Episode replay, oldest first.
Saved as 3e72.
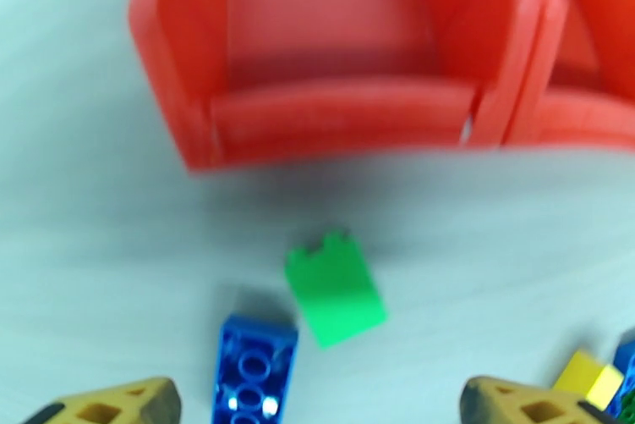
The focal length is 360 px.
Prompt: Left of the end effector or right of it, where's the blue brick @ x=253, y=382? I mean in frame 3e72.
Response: left

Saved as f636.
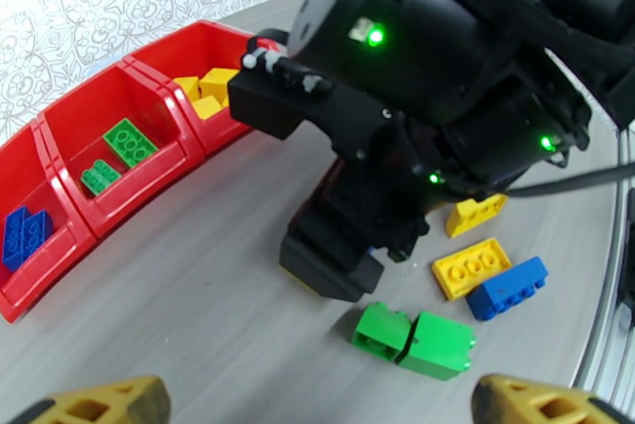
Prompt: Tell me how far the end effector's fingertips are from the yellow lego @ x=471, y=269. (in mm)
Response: 205 millimetres

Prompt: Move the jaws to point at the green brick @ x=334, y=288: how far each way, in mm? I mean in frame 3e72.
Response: 6 millimetres right, then 1 millimetre up

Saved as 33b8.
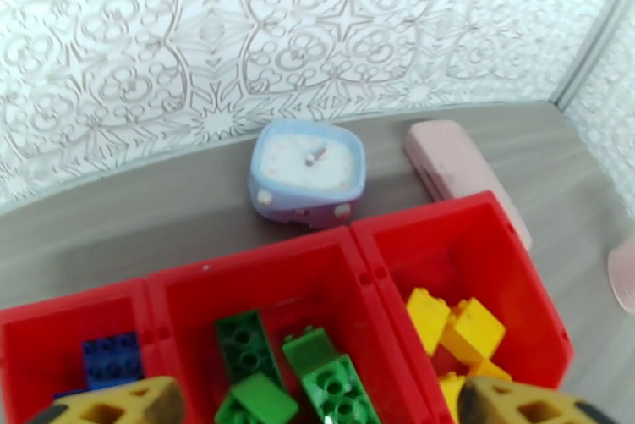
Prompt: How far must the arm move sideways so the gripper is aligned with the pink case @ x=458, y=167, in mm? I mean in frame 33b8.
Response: 136 millimetres right

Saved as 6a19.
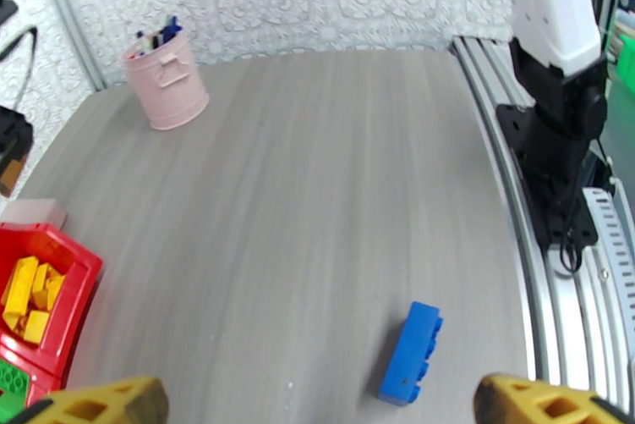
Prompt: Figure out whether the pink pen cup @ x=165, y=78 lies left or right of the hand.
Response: left

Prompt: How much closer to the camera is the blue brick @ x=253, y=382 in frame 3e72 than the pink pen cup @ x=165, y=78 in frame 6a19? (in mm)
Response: 235 millimetres

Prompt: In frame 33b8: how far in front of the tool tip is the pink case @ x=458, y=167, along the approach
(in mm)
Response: 248 millimetres

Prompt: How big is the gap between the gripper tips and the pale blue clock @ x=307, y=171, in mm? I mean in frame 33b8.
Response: 212 millimetres

